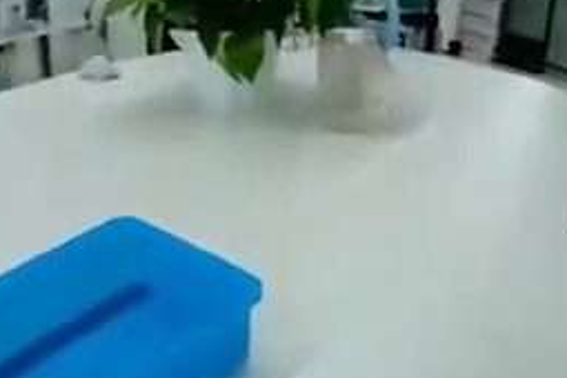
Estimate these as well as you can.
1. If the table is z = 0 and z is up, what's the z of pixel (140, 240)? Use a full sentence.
Pixel (140, 240) is 4.5 centimeters above the table.
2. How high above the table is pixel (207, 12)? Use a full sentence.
Pixel (207, 12) is 15.8 centimeters above the table.
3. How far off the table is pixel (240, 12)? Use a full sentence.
Relative to the table, the height of pixel (240, 12) is 15.8 centimeters.
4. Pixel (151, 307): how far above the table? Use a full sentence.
Pixel (151, 307) is 0.0 centimeters above the table.
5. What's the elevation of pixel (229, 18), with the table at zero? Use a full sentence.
Relative to the table, the height of pixel (229, 18) is 15.0 centimeters.
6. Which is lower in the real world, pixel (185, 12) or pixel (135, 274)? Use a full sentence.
Of pixel (185, 12) and pixel (135, 274), pixel (135, 274) is lower.
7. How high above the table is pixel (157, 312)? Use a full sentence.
Measured up from the table, pixel (157, 312) is at 0.0 centimeters.
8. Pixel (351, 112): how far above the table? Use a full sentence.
Measured up from the table, pixel (351, 112) is at 2.5 centimeters.
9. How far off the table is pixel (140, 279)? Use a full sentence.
Pixel (140, 279) is 1.5 centimeters above the table.
